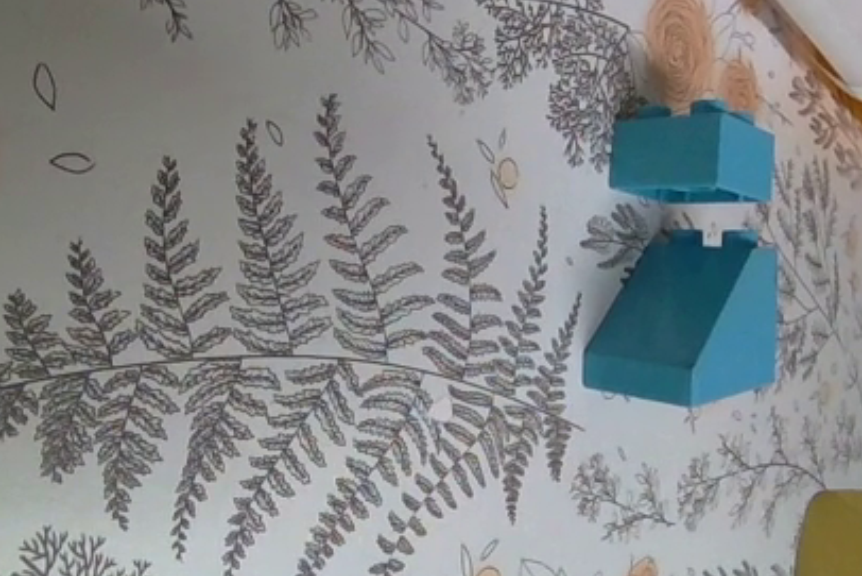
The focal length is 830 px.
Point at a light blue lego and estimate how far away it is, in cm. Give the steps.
Position in the image: (686, 336)
Edges: (604, 318), (776, 318)
Apparent size = 776 − 604 = 172 px
Actual size ≈ 4.7 cm
Distance from the camera = focal length × actual size ÷ apparent size = 830 × 4.7 ÷ 172 = 22.7 cm
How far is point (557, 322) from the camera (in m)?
0.21
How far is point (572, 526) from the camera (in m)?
0.22
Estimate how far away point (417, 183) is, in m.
0.18
